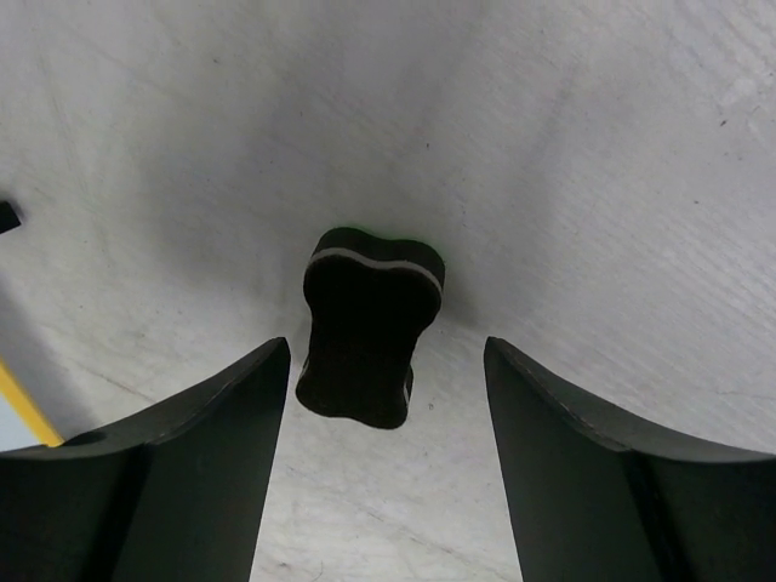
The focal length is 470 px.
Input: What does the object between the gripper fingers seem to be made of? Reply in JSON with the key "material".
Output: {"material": "foam or felt"}
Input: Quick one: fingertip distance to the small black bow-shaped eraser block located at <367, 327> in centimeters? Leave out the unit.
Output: 1.2
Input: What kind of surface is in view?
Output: a scuffed, light grey surface
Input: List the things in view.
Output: black bow-shaped block, two dark gripper fingers, yellow-edged item, small black item at left edge
